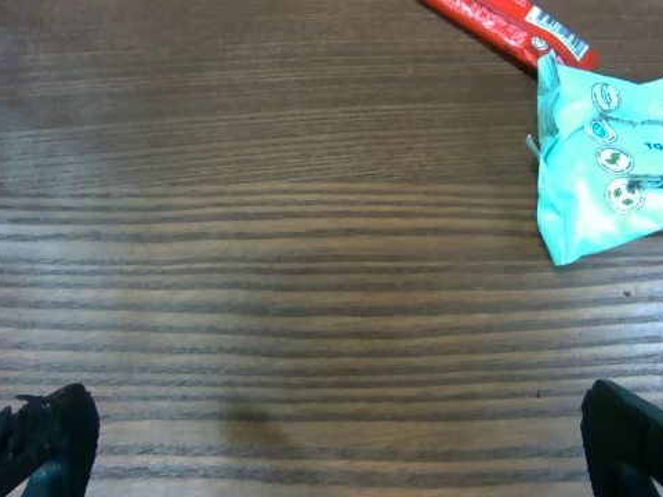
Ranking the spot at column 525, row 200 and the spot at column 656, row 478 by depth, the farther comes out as the spot at column 525, row 200.
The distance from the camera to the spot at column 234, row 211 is 18 centimetres.
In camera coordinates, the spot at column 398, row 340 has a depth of 17 centimetres.
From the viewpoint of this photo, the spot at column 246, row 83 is 20 centimetres away.
